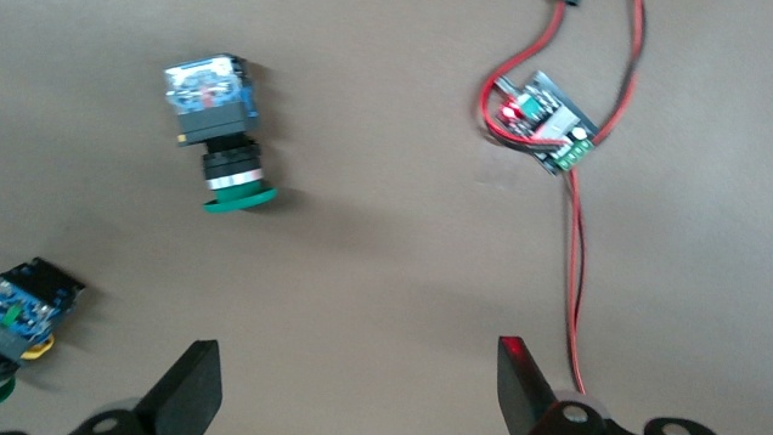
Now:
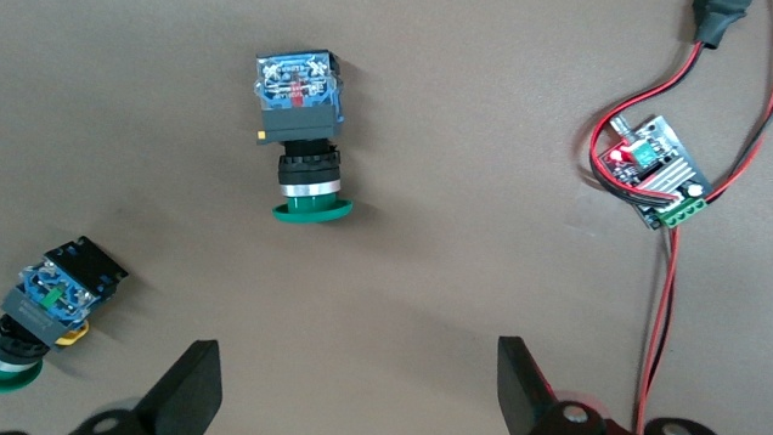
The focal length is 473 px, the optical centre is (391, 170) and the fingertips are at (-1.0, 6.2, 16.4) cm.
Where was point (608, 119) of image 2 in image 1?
[495, 81]
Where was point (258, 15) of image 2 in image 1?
[166, 31]
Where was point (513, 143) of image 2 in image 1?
[415, 115]
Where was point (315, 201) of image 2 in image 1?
[240, 190]
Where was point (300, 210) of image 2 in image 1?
[227, 200]
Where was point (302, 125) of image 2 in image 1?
[216, 123]
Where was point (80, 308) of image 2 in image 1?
[40, 321]
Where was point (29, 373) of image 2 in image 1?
[4, 390]
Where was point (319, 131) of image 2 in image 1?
[231, 127]
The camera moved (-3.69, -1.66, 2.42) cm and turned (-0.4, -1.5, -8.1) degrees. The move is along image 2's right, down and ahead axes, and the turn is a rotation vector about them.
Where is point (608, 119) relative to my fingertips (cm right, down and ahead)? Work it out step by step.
In image 1: (495, 81)
Lens distortion: small
Corrected for the turn = (495, 81) rotated by (0.4, 1.5, 8.1) degrees = (520, 94)
Disparity in x = 520 - 608 = -88 px
Pixels from centre = 520 - 391 = 129 px
Depth = (focal length × move right - pixels from centre × move ahead) / disparity = (473 × (-3.69) - 129 × 2.42) / (-88) = (-1745.37 - 312.18) / (-88) = -2057.55 / (-88) = 23.4 cm
Right of the camera = (x - centre x) × depth / focal length = (608 - 391) × 23.4 / 473 = 10.7 cm
Down from the camera = (y - centre y) × depth / focal length = (119 - 170) × 23.4 / 473 = -2.5 cm
From the fingertips = (right, down, depth) - fingertips = (10.7, -2.5, 23.4) - (-1.0, 6.2, 16.4) = (11.7, -8.7, 7.0) cm
Between the fingers? no
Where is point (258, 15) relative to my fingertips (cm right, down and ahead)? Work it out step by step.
In image 1: (166, 31)
Lens distortion: small
Corrected for the turn = (166, 31) rotated by (0.4, 1.5, 8.1) degrees = (202, 0)
Disparity in x = 202 - 258 = -56 px
Pixels from centre = 202 - 391 = -189 px
Depth = (focal length × move right - pixels from centre × move ahead) / disparity = (473 × (-3.69) - (-189) × 2.42) / (-56) = (-1745.37 - (-457.38)) / (-56) = -1287.99 / (-56) = 23.0 cm
Right of the camera = (x - centre x) × depth / focal length = (258 - 391) × 23.0 / 473 = -6.5 cm
Down from the camera = (y - centre y) × depth / focal length = (15 - 170) × 23.0 / 473 = -7.5 cm
From the fingertips = (right, down, depth) - fingertips = (-6.5, -7.5, 23.0) - (-1.0, 6.2, 16.4) = (-5.5, -13.7, 6.6) cm
Between the fingers? no
